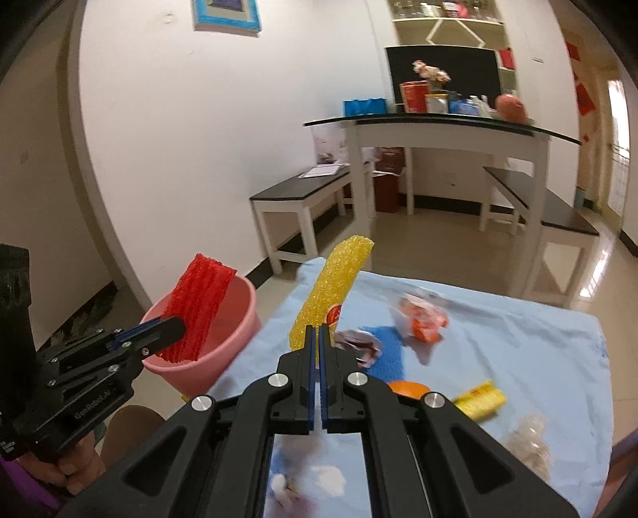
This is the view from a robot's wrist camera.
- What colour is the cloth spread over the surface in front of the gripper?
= The cloth is light blue.
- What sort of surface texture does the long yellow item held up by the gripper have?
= It has a bumpy, net-like texture.
- How far back from the lens is the orange-white wrapper at (x=423, y=323) in cm? Just the number.
= 26.6
- Is the camera closer to pixel (x=489, y=414) than to pixel (x=167, y=274)?
= Yep.
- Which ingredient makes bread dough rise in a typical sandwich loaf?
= Yeast
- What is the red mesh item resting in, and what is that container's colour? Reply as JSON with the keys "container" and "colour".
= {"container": "bucket", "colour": "pink"}
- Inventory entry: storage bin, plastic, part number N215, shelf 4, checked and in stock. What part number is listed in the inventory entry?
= N215
- Which is closest to the camera between the red sleeve at (x=199, y=307) and the blue-clothed table at (x=518, y=339)?
= red sleeve
- depth from camera for pixel (x=127, y=283)
(Unit: cm) Just the number.
= 154.4
